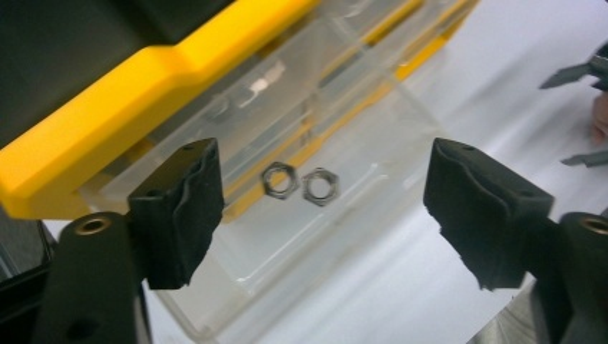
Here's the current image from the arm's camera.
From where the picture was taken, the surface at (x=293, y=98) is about eight inches away.
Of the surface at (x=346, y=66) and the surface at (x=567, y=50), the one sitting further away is the surface at (x=567, y=50).
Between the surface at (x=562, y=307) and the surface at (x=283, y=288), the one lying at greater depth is the surface at (x=283, y=288).
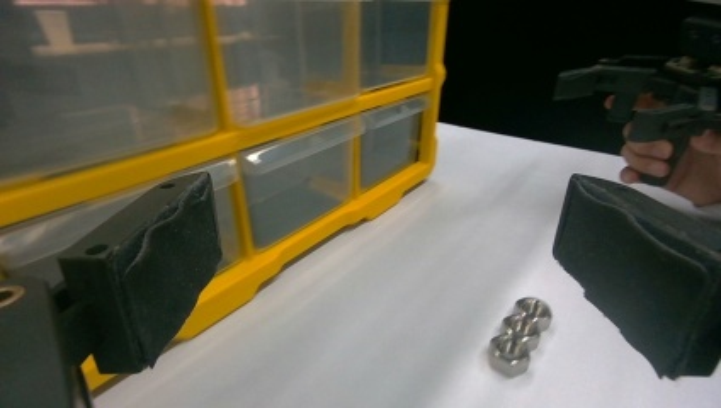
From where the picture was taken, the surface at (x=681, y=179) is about fourteen inches away.
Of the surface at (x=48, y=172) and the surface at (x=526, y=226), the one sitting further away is the surface at (x=526, y=226).
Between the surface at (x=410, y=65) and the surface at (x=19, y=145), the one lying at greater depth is the surface at (x=410, y=65).
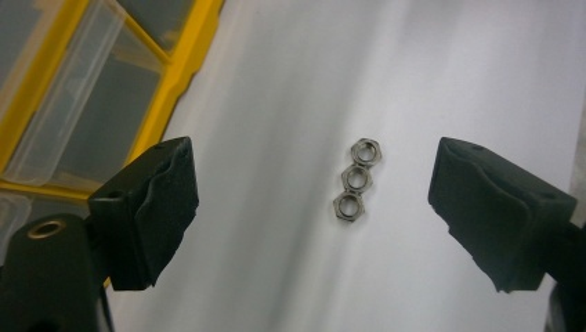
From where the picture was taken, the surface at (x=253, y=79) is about ten inches away.
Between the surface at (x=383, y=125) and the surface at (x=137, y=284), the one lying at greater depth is the surface at (x=383, y=125).
